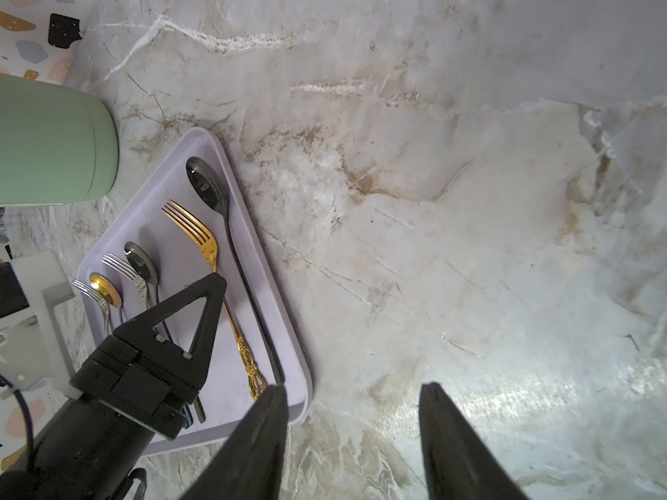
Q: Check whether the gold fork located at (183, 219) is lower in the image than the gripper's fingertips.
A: no
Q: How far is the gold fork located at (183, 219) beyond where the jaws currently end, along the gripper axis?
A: 21.8 cm
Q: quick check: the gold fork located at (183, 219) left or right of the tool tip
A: left
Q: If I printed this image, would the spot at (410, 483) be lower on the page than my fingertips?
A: yes
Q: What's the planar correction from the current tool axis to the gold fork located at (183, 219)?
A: left 17.7 cm / down 4.6 cm
